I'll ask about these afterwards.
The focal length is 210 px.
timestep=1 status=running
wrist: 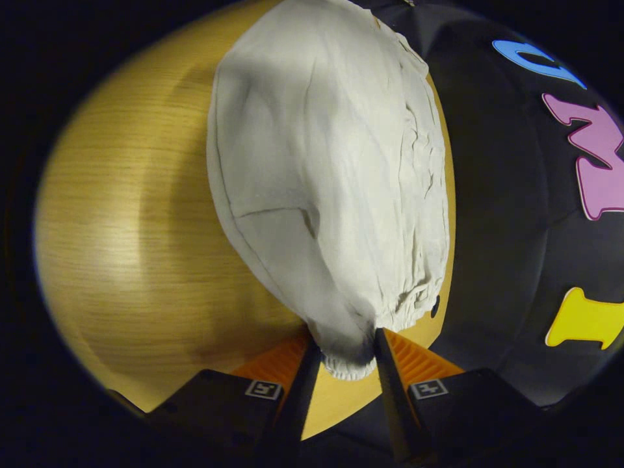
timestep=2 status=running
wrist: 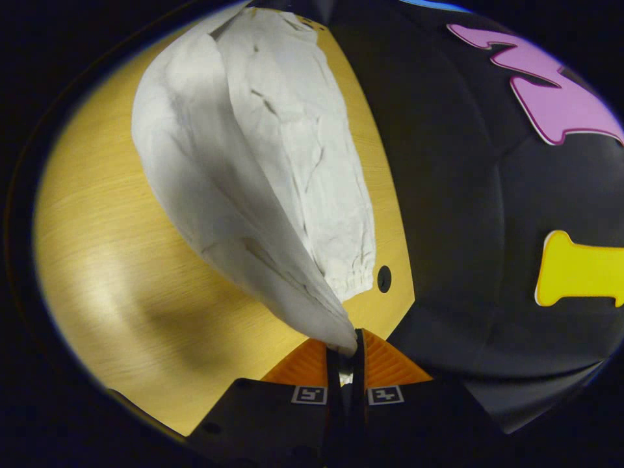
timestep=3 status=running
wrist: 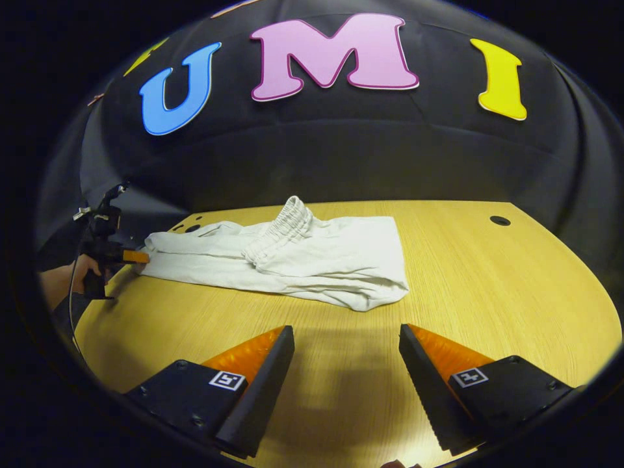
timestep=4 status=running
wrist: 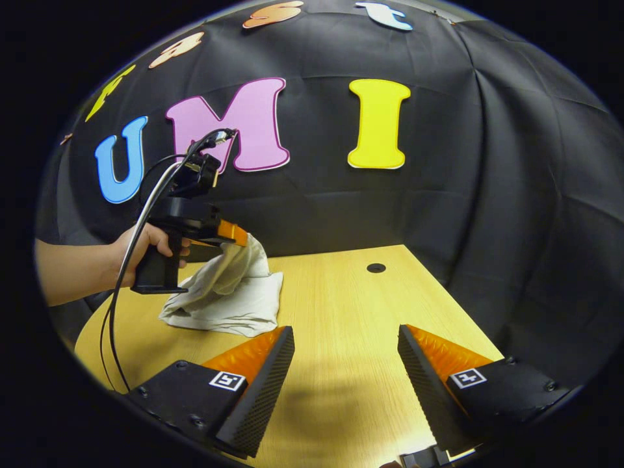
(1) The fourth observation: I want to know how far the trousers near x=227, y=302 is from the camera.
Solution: Its depth is about 44.6 cm.
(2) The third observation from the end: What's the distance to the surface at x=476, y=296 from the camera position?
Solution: The surface at x=476, y=296 sits about 31.1 cm away.
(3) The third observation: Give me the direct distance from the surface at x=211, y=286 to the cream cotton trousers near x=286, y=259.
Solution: I'd say 14.0 cm.
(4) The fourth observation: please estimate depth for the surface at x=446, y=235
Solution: Roughly 58.0 cm from the viewpoint.
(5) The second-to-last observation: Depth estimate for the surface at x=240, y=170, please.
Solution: Its depth is about 54.2 cm.
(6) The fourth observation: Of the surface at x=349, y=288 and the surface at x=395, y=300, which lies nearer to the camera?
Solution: The surface at x=395, y=300 is closer.
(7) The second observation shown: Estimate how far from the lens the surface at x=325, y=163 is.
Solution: The surface at x=325, y=163 sits about 27.0 cm away.
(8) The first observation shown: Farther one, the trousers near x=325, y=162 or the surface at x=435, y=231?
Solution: The surface at x=435, y=231 is further away.
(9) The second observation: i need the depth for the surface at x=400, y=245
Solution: Estimated at 42.4 cm.
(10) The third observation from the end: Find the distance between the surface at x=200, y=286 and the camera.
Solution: Close to 15.3 cm.
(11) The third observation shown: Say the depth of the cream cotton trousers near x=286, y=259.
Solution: Roughly 32.4 cm from the viewpoint.
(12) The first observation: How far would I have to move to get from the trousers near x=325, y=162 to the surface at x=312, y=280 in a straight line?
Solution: Somewhere around 7.4 cm.
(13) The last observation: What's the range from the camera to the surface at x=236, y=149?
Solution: 49.5 cm from the camera.
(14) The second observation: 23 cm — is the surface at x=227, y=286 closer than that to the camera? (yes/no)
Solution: yes
